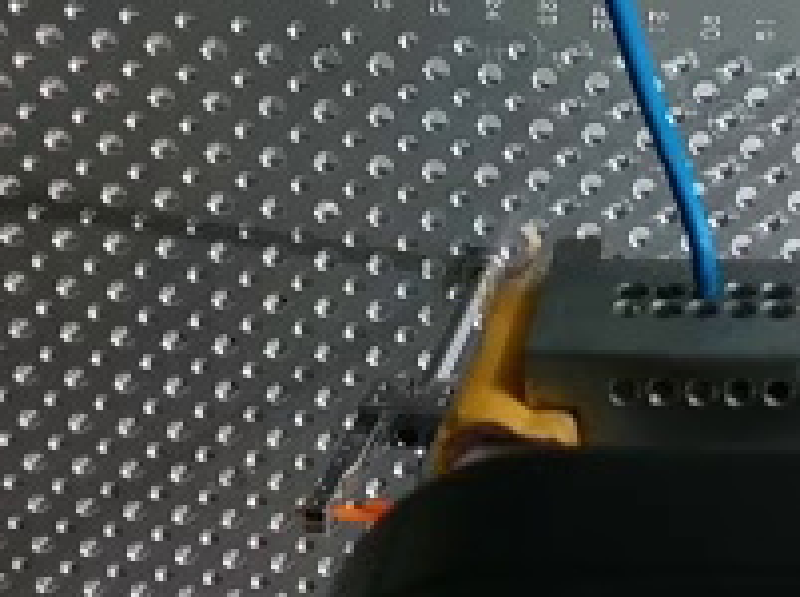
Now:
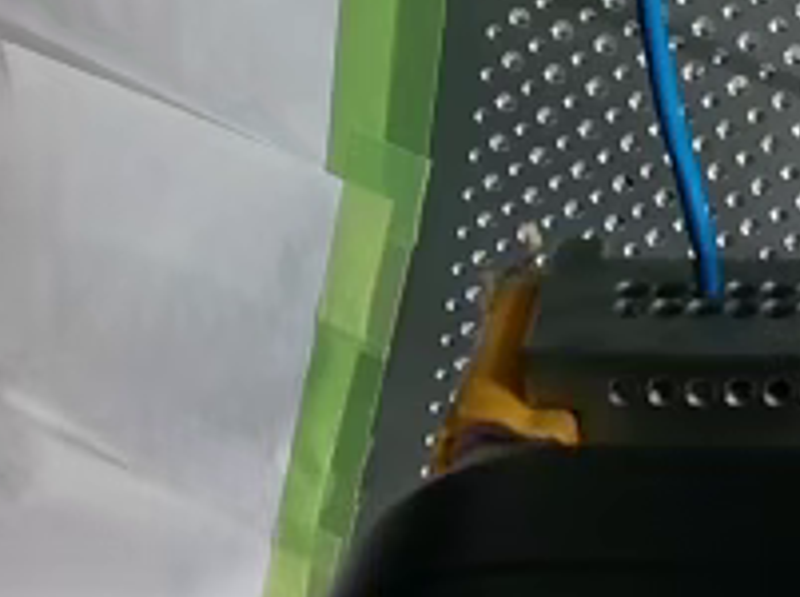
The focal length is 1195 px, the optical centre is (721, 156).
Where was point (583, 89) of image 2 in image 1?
[2, 288]
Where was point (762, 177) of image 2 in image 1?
[229, 336]
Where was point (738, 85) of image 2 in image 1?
[171, 246]
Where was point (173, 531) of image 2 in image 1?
out of view
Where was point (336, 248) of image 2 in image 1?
out of view
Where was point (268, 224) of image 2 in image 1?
out of view
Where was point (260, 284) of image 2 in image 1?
out of view
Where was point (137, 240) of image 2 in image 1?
out of view
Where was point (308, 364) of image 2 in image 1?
out of view
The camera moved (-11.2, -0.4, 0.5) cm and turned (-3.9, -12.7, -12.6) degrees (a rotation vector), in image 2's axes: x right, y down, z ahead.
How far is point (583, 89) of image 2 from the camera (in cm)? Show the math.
Match in image 1: (2, 288)
Lens distortion: small
Corrected for the turn = (2, 288) rotated by (3.9, 12.7, 12.6) degrees = (322, 81)
Parallax in x = 322 - 583 = -261 px
Pixels from centre = 322 - 721 = -399 px
Depth = (focal length * move right - pixels from centre * move ahead) / parallax = (1195 * (-11.2) - (-399) * 0.5) / (-261) = (-13384 - (-199.5)) / (-261) = -13184.5 / (-261) = 50.5 cm
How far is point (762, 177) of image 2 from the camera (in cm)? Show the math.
Match in image 1: (229, 336)
Lens distortion: small
Corrected for the turn = (229, 336) rotated by (3.9, 12.7, 12.6) degrees = (501, 169)
Parallax in x = 501 - 762 = -261 px
Pixels from centre = 501 - 721 = -220 px
Depth = (focal length * move right - pixels from centre * move ahead) / parallax = (1195 * (-11.2) - (-220) * 0.5) / (-261) = (-13384 - (-110)) / (-261) = -13274 / (-261) = 50.9 cm
